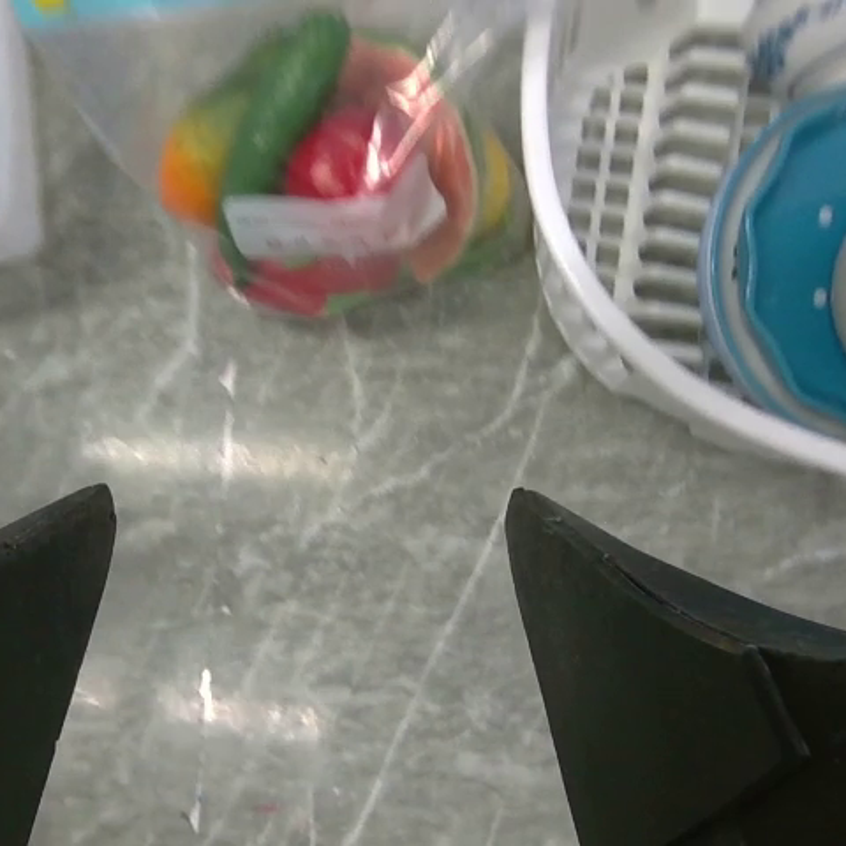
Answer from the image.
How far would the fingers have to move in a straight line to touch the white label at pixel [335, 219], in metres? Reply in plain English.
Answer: Straight-line range from the fingertips to the white label at pixel [335, 219]: 0.233 m.
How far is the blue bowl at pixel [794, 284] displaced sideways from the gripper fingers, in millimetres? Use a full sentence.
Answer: Centering the tool tip on the blue bowl at pixel [794, 284] calls for a sideways translation of 253 mm right.
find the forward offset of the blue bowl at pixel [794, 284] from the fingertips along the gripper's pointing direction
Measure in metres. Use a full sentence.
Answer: The forward offset of the blue bowl at pixel [794, 284] from the gripper's fingertips along the gripper's pointing direction is 0.213 m.
